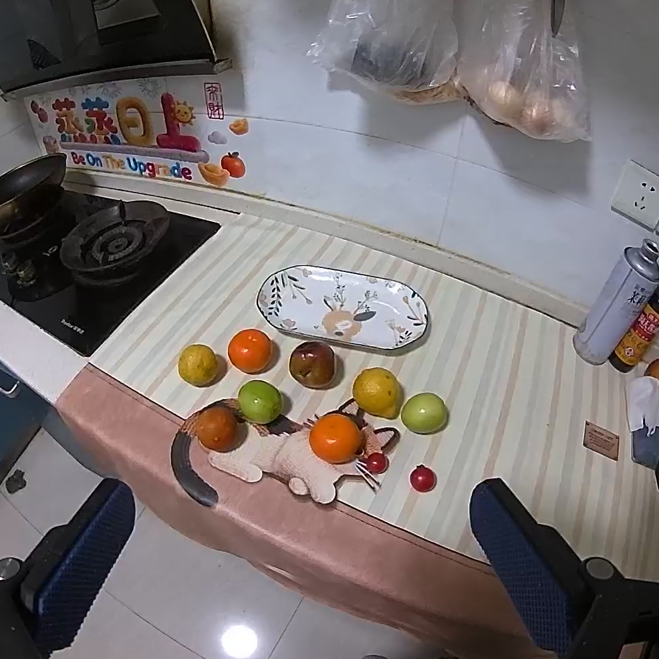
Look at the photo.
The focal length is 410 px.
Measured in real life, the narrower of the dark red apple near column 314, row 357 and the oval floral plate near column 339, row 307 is the dark red apple.
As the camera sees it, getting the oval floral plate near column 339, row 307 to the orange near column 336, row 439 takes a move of 2.2 cm left, 18.6 cm down and 18.2 cm back.
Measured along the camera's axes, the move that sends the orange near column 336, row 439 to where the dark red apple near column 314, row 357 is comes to 2.5 cm left, 10.0 cm up and 5.8 cm forward.
